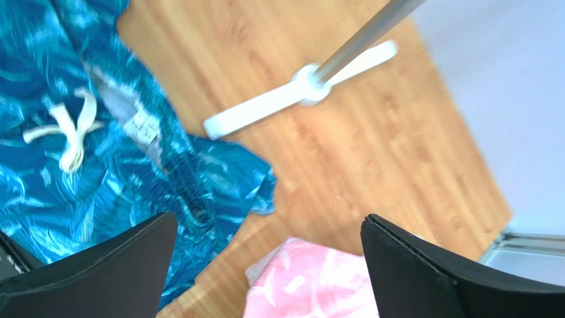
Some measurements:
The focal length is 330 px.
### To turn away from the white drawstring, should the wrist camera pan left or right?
Right

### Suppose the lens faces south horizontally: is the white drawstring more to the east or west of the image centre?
East

